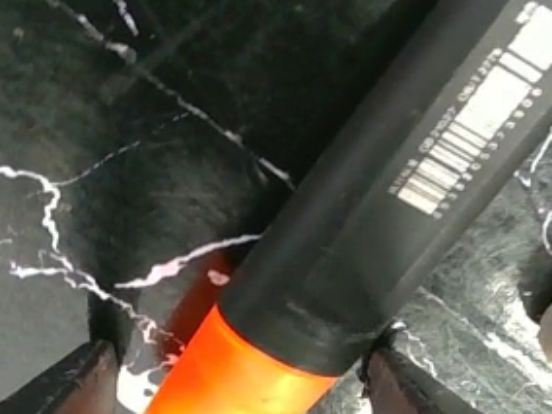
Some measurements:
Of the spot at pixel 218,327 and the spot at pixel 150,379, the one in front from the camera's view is the spot at pixel 218,327.
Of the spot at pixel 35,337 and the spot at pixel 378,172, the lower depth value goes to the spot at pixel 378,172.
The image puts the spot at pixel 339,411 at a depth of sixteen centimetres.
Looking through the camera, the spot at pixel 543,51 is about eleven centimetres away.
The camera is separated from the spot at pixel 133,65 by twelve centimetres.
